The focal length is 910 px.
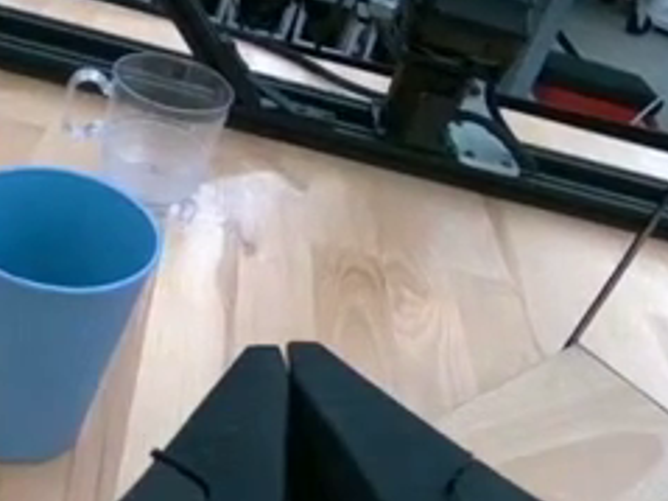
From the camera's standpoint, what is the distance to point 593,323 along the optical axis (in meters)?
0.616

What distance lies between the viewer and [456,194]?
2.313 ft

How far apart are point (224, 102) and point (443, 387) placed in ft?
0.674

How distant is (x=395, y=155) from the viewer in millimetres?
699

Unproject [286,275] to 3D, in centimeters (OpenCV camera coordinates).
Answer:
(-3.1, 1.5, 54.5)

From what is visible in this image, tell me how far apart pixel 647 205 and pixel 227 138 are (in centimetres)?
33.7

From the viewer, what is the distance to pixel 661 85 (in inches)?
148.17

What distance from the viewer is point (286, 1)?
233.2 cm

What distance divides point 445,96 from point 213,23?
0.180 meters

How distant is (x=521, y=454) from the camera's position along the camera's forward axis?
1.355 feet

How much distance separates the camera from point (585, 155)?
820 millimetres

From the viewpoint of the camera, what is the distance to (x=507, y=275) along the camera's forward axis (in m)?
0.631

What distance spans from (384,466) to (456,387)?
1.461 feet

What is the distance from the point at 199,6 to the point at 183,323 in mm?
263

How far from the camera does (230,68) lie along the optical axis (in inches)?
25.75

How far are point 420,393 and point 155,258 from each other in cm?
21.1

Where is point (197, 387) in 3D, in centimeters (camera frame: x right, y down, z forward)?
(-6.8, 6.7, 44.2)

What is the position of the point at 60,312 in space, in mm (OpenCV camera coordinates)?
(-97, 22, 310)
